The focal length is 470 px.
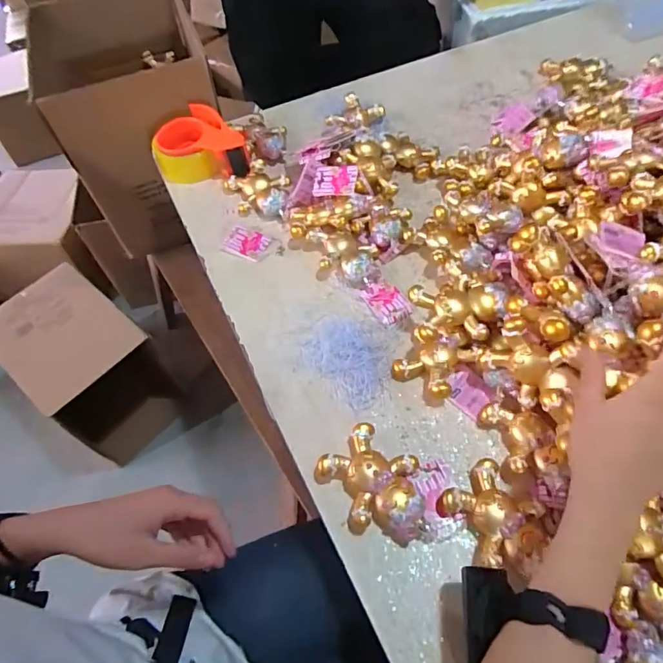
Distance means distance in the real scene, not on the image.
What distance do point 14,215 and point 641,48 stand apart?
161.6 cm

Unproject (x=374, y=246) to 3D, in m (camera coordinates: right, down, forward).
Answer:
(0.057, -0.113, 0.628)

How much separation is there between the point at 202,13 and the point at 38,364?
5.928ft

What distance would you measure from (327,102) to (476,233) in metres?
0.39

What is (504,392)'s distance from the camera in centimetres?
50.4

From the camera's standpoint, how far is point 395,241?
621mm

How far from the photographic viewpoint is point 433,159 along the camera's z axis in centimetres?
71.9

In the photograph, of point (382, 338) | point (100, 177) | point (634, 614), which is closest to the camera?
point (634, 614)

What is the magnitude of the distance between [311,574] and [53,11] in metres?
1.11

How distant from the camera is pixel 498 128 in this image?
0.76m

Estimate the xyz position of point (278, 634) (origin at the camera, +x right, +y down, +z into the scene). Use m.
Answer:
(-0.057, 0.325, 0.505)

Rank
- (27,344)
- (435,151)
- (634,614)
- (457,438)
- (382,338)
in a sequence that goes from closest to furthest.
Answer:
(634,614) → (457,438) → (382,338) → (435,151) → (27,344)

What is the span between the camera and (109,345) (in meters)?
1.06

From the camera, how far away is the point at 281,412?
20.73 inches

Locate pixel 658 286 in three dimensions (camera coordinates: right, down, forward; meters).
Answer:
(0.284, -0.039, 0.407)

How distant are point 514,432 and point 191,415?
3.349ft

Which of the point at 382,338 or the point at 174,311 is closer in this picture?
the point at 382,338

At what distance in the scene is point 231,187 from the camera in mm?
713

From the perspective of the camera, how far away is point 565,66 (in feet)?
2.77

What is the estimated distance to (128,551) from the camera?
38.2 centimetres

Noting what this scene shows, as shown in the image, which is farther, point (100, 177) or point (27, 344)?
point (27, 344)

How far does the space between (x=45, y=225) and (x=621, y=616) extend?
1551 millimetres
